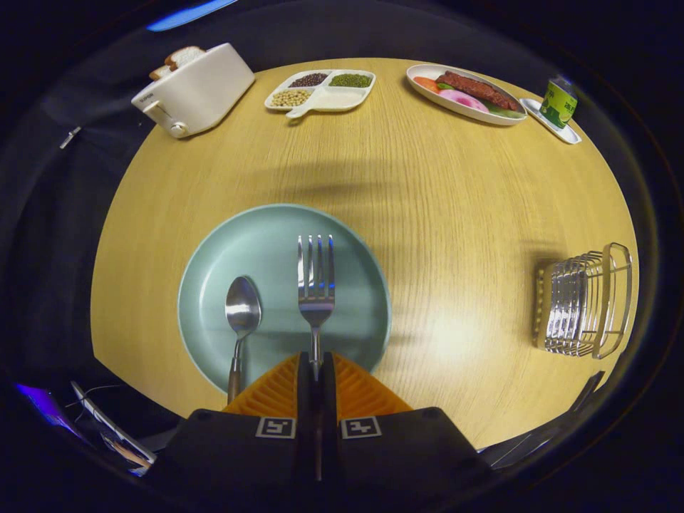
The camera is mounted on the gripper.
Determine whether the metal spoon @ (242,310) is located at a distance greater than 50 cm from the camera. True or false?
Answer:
false
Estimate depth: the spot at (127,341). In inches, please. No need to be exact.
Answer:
Roughly 9 in from the viewpoint.
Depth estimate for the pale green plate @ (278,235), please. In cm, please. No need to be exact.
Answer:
22 cm from the camera.
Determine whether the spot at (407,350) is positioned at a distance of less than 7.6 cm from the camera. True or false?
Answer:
false
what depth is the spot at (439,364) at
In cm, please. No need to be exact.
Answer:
Around 18 cm.
